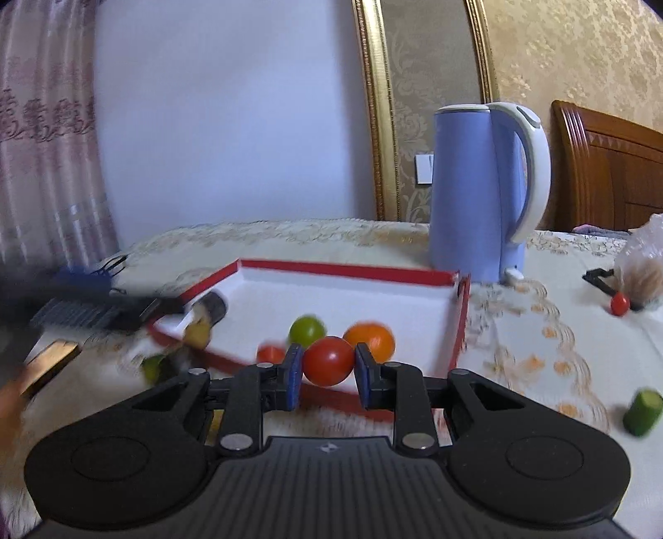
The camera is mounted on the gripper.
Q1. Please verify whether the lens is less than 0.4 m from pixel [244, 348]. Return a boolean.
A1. true

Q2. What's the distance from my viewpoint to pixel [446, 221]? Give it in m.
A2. 0.388 m.

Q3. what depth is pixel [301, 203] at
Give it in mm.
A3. It's about 1071 mm away.

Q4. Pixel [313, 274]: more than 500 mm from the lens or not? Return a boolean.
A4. false

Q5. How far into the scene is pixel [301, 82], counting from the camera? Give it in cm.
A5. It's about 90.0 cm away.

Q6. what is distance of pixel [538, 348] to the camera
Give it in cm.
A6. It's about 23.9 cm away.

